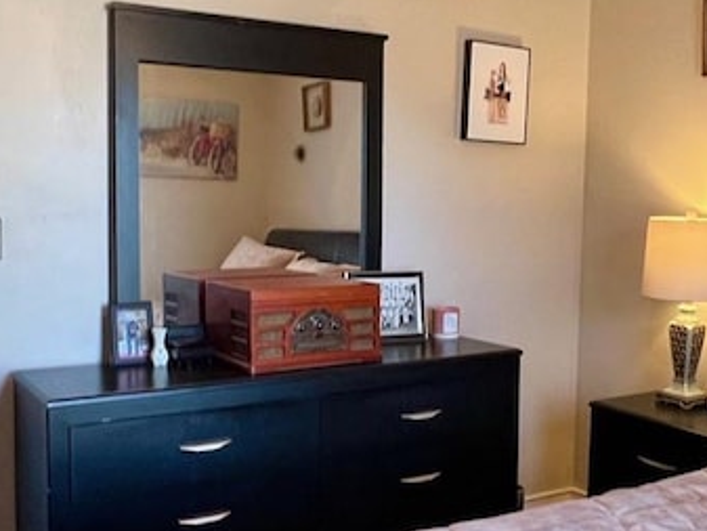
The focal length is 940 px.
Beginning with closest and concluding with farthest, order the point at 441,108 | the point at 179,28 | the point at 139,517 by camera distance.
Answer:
1. the point at 139,517
2. the point at 179,28
3. the point at 441,108

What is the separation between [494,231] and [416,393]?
0.98m

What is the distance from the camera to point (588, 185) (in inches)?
155

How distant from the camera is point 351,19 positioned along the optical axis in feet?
10.9

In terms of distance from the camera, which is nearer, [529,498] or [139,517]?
[139,517]

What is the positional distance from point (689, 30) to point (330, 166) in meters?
1.45

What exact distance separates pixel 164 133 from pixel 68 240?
445 millimetres

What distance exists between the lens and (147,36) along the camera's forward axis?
2.92 metres

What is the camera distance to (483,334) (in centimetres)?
371

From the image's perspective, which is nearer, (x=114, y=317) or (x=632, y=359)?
(x=114, y=317)

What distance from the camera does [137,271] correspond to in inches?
116

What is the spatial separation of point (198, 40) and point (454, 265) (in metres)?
1.29

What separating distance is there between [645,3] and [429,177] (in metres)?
1.10

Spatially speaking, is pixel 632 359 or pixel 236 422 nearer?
pixel 236 422

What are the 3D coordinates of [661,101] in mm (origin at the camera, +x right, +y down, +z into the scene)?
(1194, -632, 3587)

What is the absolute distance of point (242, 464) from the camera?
2.65 m

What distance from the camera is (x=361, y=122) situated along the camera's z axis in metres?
3.36

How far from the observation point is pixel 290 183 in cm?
321

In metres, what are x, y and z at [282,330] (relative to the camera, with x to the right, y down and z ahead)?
(-0.21, 0.19, 2.75)

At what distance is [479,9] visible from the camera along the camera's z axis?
11.8 feet

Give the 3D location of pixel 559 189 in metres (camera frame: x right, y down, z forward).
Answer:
(0.86, -0.31, 3.88)

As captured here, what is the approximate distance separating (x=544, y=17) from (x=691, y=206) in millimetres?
964

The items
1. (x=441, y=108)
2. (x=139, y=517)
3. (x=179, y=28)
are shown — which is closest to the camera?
(x=139, y=517)
